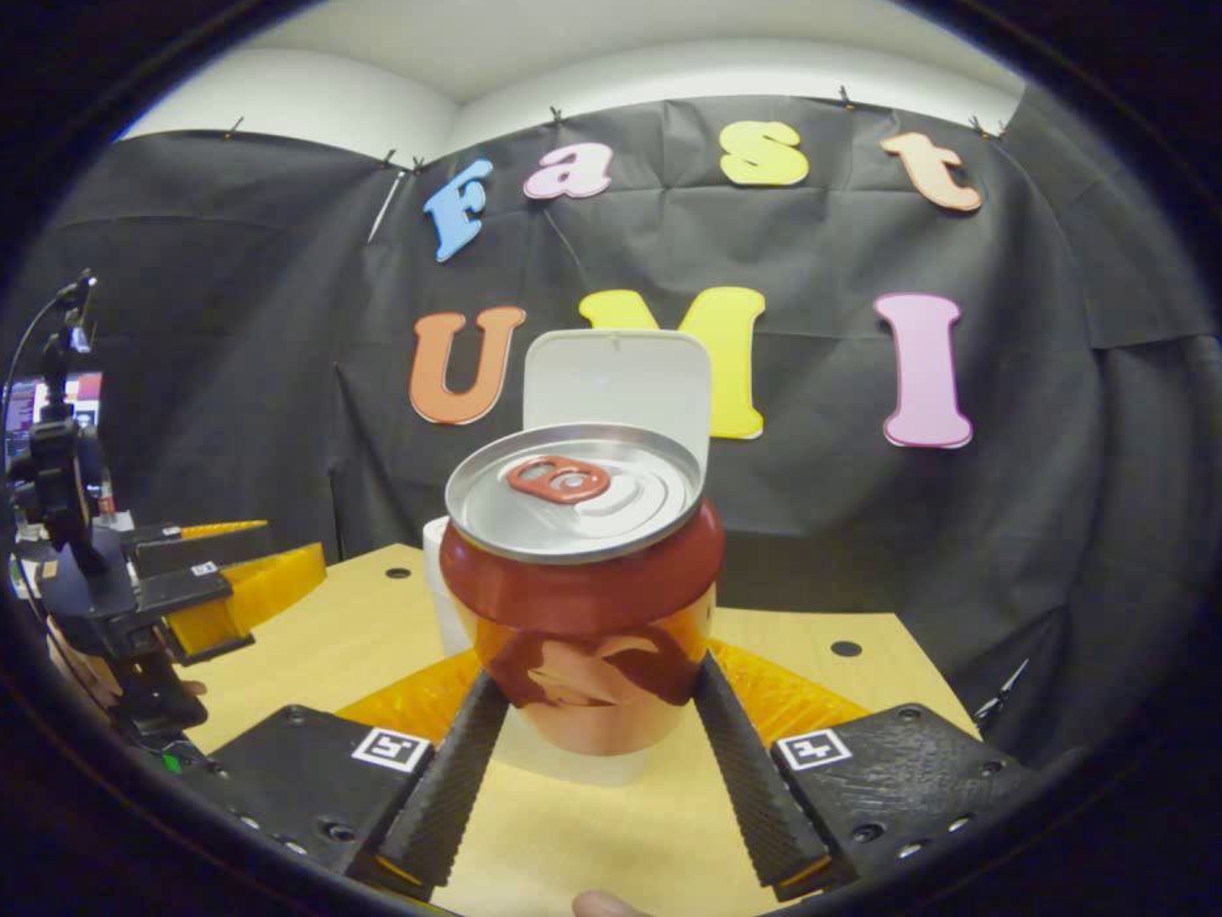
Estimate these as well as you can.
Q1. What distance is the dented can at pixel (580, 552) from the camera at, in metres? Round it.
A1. 0.07m

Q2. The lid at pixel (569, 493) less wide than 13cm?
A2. yes

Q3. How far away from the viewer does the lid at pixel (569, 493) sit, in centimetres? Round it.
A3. 8cm

